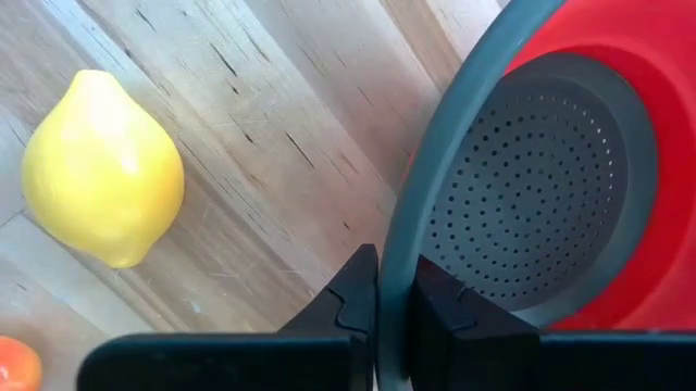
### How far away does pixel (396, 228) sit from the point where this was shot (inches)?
3 in

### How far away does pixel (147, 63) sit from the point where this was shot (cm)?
14 cm

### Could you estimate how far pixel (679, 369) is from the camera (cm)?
4 cm

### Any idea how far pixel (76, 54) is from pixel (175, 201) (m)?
0.07 m

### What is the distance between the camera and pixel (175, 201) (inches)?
5 in

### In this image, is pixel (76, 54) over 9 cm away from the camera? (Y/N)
Y

